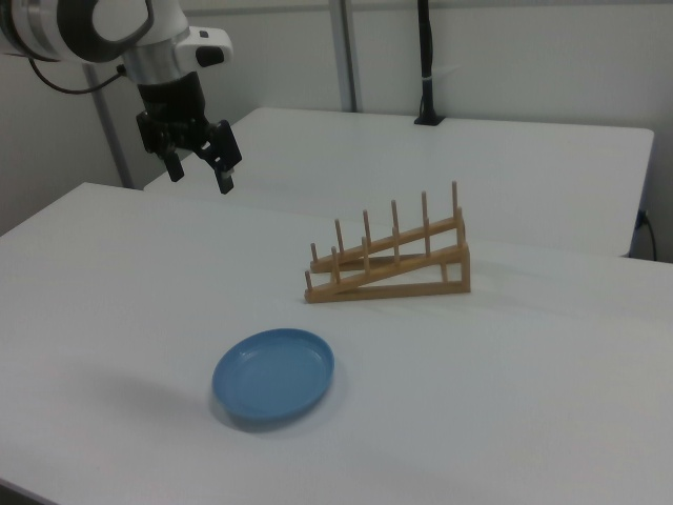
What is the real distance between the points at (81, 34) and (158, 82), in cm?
12.9
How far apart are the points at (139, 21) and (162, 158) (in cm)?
24.2
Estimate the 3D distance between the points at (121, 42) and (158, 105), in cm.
12.5
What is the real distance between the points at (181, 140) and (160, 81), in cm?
9.3
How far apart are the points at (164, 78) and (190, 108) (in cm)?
5.3
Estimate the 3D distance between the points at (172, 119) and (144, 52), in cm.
9.0
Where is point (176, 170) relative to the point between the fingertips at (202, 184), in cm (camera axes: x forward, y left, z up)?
1.1, 4.0, 2.1
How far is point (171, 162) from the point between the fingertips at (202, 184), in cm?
5.3
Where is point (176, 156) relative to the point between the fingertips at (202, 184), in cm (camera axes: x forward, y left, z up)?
0.4, 3.8, 4.1
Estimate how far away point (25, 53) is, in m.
0.695
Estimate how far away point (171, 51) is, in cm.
74.0
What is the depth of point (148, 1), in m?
0.688
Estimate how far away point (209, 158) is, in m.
0.832
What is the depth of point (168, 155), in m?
0.890
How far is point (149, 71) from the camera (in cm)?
74.5
